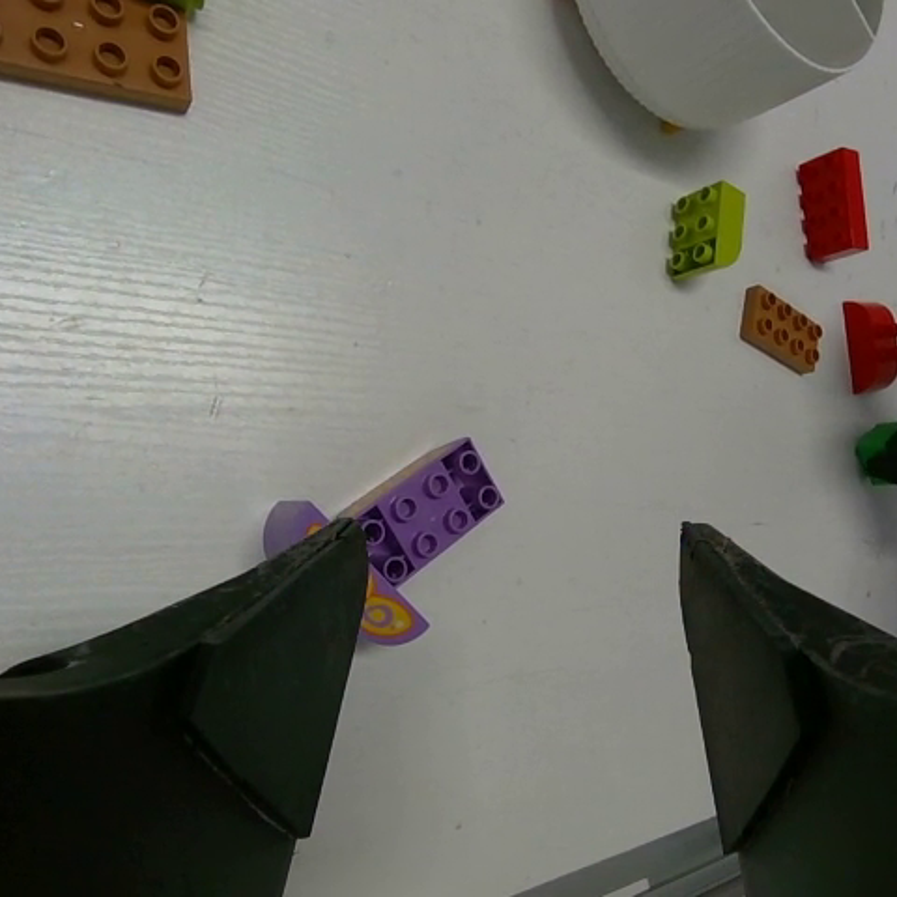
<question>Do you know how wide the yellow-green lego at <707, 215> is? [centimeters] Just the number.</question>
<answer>3.6</answer>
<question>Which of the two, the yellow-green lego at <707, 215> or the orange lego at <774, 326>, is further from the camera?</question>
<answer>orange lego</answer>
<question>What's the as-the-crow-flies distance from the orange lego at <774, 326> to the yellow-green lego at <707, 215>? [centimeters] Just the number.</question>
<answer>9.1</answer>
